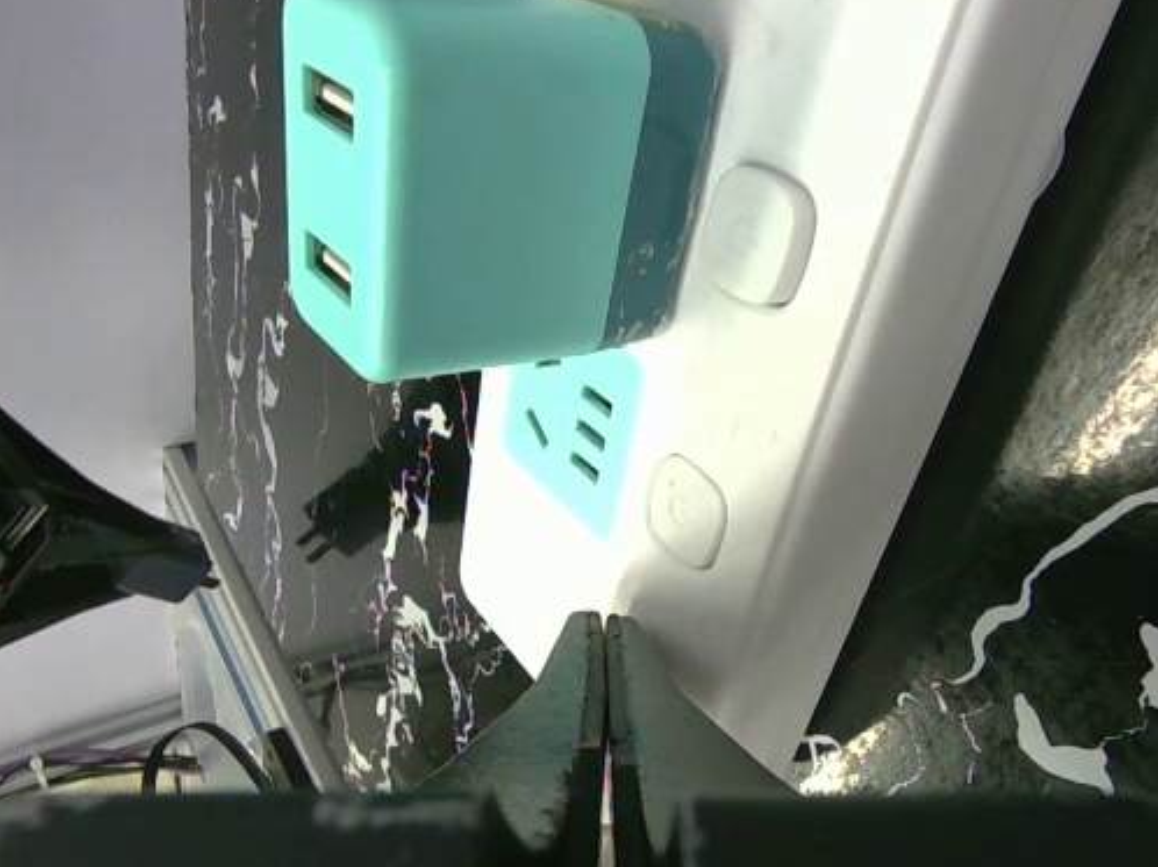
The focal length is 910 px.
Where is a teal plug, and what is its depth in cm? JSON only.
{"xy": [482, 168], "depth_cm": 9.4}
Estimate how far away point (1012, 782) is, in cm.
13.5
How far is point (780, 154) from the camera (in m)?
0.105
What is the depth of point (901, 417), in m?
0.117
